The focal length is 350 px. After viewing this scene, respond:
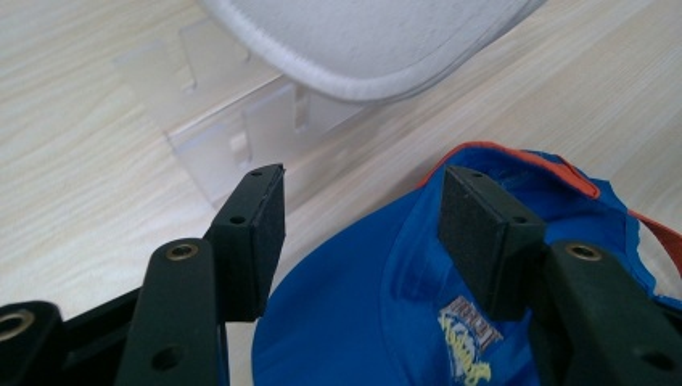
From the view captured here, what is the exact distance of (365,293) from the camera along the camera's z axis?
0.179m

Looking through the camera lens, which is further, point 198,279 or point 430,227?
point 430,227

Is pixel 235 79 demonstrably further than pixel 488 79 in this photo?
No

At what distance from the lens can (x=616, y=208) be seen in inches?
8.28

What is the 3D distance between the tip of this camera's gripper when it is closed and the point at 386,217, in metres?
0.067

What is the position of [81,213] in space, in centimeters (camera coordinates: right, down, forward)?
(-15.6, 1.2, 20.8)

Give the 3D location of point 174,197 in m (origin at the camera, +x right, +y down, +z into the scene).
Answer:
(-0.103, 0.002, 0.215)

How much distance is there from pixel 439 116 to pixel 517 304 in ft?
0.628

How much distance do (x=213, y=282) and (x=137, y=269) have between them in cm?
16.3

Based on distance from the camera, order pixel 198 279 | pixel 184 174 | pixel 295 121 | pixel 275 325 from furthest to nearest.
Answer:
pixel 184 174, pixel 295 121, pixel 275 325, pixel 198 279

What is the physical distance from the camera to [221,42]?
20.3 centimetres

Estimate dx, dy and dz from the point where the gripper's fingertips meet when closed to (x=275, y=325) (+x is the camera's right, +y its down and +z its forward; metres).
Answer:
(-0.041, 0.060, 0.052)

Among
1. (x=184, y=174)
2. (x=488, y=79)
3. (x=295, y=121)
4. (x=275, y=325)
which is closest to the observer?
(x=275, y=325)

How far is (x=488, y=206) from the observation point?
85 mm

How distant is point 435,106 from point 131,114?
0.213 meters

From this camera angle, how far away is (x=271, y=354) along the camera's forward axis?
164 mm

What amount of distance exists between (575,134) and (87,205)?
13.01 inches

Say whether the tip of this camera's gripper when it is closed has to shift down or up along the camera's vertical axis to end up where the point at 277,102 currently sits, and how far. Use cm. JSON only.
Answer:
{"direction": "up", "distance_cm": 4.8}

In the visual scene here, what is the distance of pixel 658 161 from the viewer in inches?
9.71

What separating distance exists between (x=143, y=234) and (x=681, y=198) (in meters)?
0.348

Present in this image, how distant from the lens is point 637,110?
0.265 metres

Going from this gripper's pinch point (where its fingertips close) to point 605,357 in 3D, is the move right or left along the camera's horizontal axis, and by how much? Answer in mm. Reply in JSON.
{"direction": "right", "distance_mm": 27}

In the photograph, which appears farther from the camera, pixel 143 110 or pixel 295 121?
pixel 143 110

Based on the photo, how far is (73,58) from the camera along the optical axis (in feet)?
0.831

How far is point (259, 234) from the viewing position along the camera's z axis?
0.081m

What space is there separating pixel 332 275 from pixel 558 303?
11.7 cm

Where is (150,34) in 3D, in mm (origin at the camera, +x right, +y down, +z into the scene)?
(-147, -122, 267)
